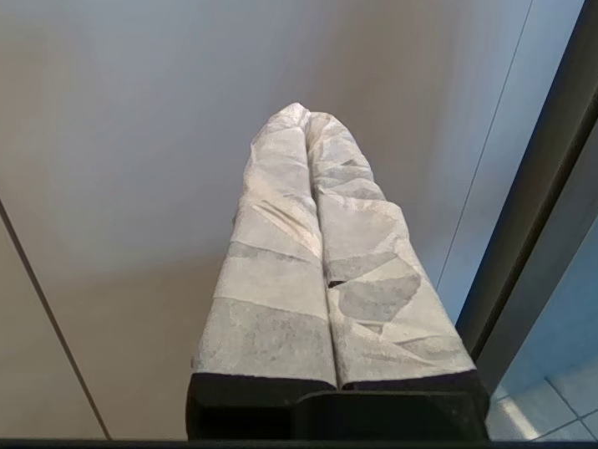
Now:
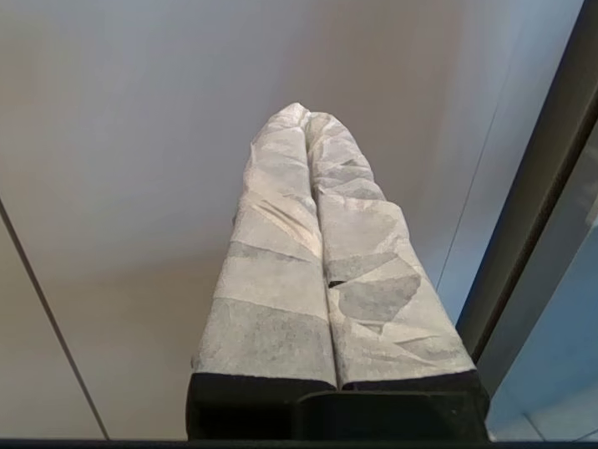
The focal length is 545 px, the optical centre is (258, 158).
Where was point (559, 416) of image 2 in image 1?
[585, 382]
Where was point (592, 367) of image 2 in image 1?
out of view
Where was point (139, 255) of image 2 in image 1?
[115, 153]
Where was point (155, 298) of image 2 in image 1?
[136, 213]
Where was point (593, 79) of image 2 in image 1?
out of view
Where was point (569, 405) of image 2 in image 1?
[594, 369]
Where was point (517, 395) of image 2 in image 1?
[541, 355]
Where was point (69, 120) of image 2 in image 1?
out of view
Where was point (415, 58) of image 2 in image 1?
out of view
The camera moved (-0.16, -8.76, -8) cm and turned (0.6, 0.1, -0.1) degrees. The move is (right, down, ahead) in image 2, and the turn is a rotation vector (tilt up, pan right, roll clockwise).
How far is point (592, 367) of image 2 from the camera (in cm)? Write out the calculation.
Match in image 1: out of view, so can't triangulate
Estimated depth ≈ 97.0 cm
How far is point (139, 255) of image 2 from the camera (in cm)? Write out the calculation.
Match in image 1: (115, 153)
Lens distortion: small
Corrected for the turn = (115, 153) rotated by (-0.6, -0.1, 0.1) degrees = (114, 158)
Shift in y = 158 − 255 = -97 px
Pixels from centre = 158 − 158 = 0 px
Depth = (focal length × move down − pixels from centre × move ahead) / shift = (545 × (-8.76) − 0 × (-8)) / (-97) = (-4774.2 − 0) / (-97) = -4774.2 / (-97) = 49.2 cm
